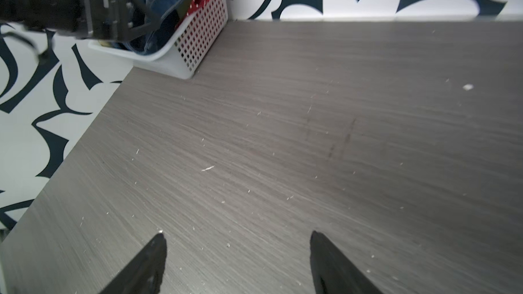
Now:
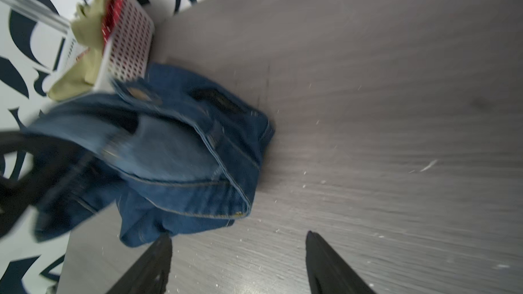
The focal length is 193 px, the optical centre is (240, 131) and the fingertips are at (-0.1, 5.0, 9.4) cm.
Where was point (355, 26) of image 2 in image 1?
[472, 128]
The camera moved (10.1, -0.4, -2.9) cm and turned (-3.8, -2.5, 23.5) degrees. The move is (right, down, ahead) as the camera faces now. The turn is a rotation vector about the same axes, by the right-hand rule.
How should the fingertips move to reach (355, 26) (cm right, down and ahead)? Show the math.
Same point in image 1: (472, 128)
Lens distortion: small
Without the rotation = (472, 128) rotated by (3.8, 2.5, -23.5) degrees = (474, 14)
Parallax in x = 474 - 355 = 119 px
Pixels from centre = 474 - 240 = 234 px
Depth = (focal length · move right - pixels from centre · move ahead) / parallax = (193 · 10.1 - 234 · (-2.9)) / 119 = (1949.3 - (-678.6)) / 119 = 2627.9 / 119 = 22.1 cm
Right of the camera ≈ 13.3 cm
Down from the camera ≈ -11.3 cm
Offset = (right, down, depth) - fingertips = (13.3, -11.3, 22.1) - (-0.1, 5.0, 9.4) = (13.4, -16.3, 12.7) cm
Would the fingertips close on that exact spot? no
